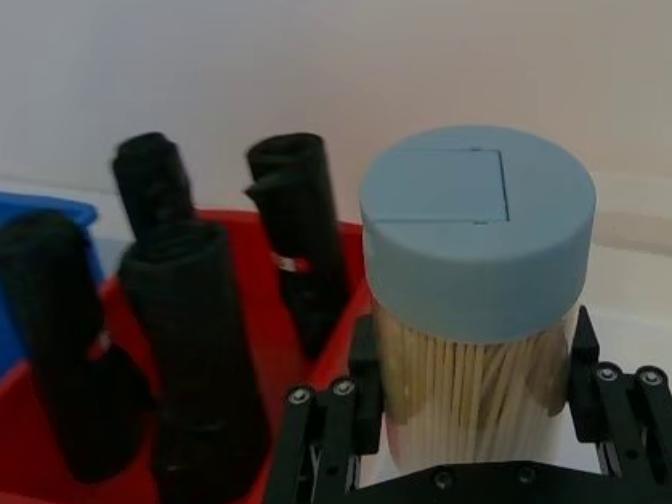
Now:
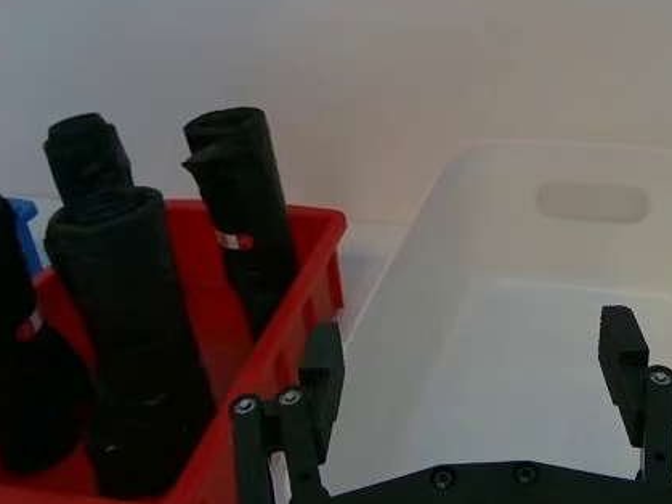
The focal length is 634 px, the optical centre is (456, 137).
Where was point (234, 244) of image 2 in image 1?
[291, 267]
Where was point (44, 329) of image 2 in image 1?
[111, 350]
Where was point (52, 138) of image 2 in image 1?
[119, 158]
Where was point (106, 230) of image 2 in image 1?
[176, 268]
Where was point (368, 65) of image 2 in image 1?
[420, 82]
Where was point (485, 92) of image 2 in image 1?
[537, 114]
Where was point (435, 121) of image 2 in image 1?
hidden
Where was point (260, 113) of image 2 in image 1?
[318, 140]
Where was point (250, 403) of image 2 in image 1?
on the gripper
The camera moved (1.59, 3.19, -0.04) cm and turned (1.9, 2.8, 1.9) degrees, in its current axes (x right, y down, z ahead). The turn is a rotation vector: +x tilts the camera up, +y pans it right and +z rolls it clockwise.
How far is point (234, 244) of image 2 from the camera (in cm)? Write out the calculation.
Same point in image 1: (291, 267)
Lens distortion: small
With the camera's turn undone = (291, 267) rotated by (-1.9, -2.8, -1.9) degrees = (261, 297)
Shift in y = 297 − 244 = 53 px
Pixels from centre = 297 − 137 = 160 px
Depth = (focal length × move down − pixels from centre × move ahead) / shift = (634 × 3.19 − 160 × (-0.04)) / 53 = (2022.46 − (-6.4)) / 53 = 2028.86 / 53 = 38.3 cm
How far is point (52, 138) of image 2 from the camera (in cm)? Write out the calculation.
Same point in image 1: (119, 158)
Lens distortion: small
With the camera's turn undone = (119, 158) rotated by (-1.9, -2.8, -1.9) degrees = (79, 192)
Shift in y = 192 − 138 = 54 px
Pixels from centre = 192 − 137 = 55 px
Depth = (focal length × move down − pixels from centre × move ahead) / shift = (634 × 3.19 − 55 × (-0.04)) / 54 = (2022.46 − (-2.2)) / 54 = 2024.66 / 54 = 37.5 cm
